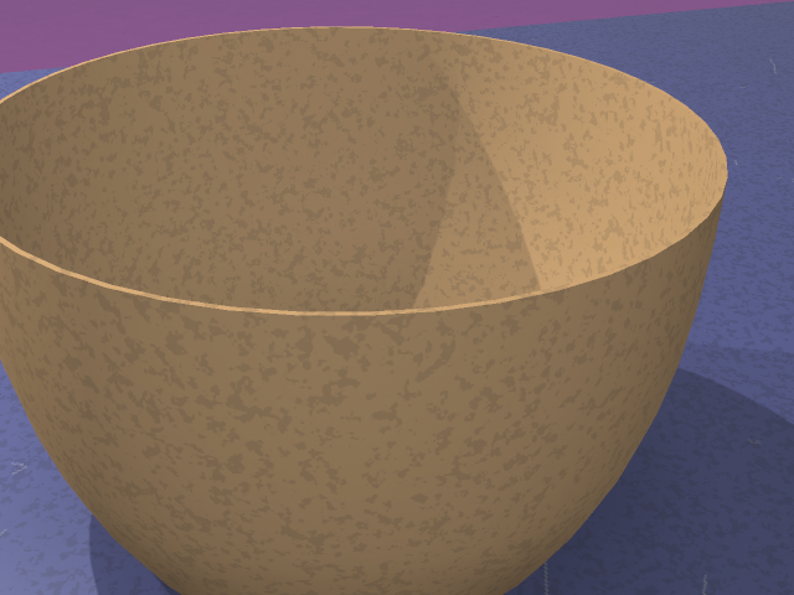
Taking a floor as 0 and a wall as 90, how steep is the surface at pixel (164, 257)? About 75°
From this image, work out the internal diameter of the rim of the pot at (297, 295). About 18.6 centimetres
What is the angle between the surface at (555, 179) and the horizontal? About 84°
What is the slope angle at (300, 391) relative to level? About 87°
